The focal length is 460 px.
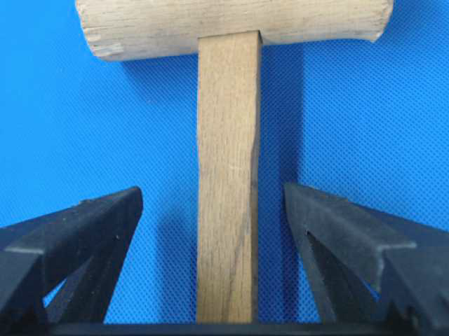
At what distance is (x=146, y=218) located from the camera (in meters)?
0.170

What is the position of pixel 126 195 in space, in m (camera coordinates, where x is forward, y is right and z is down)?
(0.134, -0.028, 0.006)

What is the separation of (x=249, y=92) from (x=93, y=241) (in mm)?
63

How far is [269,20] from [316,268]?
0.250 ft

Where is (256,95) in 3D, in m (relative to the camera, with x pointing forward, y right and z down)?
(0.137, 0.010, -0.024)

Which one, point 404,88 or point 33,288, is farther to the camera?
point 404,88

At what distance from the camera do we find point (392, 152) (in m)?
0.161

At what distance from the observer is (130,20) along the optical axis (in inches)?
5.79

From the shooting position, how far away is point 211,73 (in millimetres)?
142

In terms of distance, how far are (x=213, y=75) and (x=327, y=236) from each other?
0.203ft

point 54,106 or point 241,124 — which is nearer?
point 241,124

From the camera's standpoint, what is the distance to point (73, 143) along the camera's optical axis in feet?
0.624

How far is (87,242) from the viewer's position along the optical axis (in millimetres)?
103

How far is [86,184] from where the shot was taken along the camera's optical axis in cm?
18.2

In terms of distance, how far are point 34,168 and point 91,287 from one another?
0.283 feet

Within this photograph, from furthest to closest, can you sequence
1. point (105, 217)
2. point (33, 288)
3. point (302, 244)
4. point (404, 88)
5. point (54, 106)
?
1. point (54, 106)
2. point (404, 88)
3. point (302, 244)
4. point (105, 217)
5. point (33, 288)

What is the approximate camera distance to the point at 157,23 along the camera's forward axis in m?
0.145
